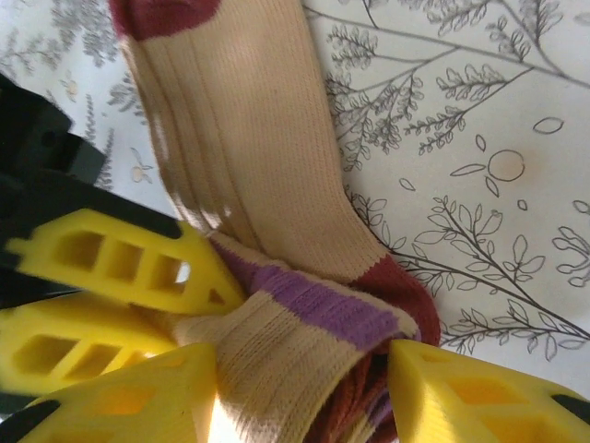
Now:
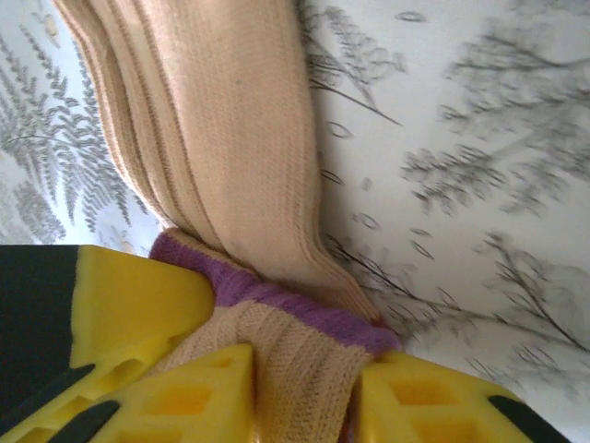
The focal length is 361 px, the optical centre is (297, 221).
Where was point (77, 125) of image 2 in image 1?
hidden
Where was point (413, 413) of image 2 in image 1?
on the gripper
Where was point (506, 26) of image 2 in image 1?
[334, 74]
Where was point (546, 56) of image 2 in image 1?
[352, 87]
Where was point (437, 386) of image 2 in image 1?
on the gripper
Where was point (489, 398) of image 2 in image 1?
on the gripper
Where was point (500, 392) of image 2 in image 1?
on the gripper
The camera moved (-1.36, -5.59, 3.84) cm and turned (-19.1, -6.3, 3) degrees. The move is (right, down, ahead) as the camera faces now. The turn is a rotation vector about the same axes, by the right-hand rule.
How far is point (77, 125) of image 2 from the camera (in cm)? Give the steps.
Match in image 1: hidden, so can't triangulate
Estimated depth ≈ 16.0 cm
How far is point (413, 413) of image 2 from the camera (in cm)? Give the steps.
Match in image 1: it moves with the camera, so can't triangulate
Estimated depth ≈ 5.9 cm
